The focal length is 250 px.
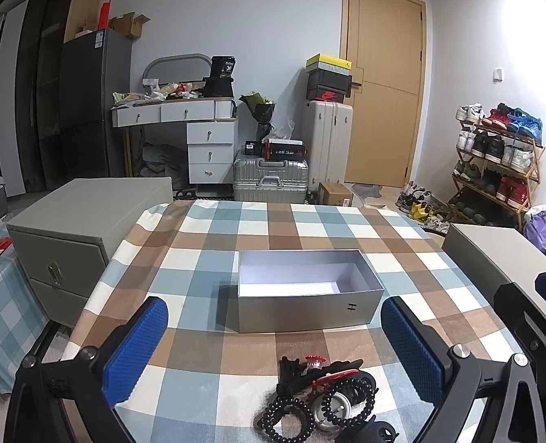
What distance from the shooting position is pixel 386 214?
2.175 feet

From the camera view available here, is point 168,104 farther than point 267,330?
Yes

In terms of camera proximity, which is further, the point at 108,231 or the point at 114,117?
the point at 114,117

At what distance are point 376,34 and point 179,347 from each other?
2.606 m

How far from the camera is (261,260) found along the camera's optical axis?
35.7 centimetres

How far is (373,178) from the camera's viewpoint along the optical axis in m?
2.365

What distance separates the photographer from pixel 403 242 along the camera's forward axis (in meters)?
0.523

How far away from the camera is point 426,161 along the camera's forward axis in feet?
6.954

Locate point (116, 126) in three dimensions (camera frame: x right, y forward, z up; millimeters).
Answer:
(-1188, 1544, 736)

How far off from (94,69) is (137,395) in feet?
6.866

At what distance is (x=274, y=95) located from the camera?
1962mm

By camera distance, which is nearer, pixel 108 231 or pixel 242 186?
pixel 108 231

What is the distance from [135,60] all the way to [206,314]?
2.391 m

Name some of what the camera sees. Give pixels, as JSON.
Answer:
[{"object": "open grey box", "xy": [307, 290]}, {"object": "shoe rack", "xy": [498, 162]}]

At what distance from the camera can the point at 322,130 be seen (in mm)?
1636

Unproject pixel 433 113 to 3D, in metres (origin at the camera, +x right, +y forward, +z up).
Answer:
(1.557, 1.917, 1.068)

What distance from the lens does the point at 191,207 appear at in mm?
599

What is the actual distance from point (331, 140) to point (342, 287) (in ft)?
4.885
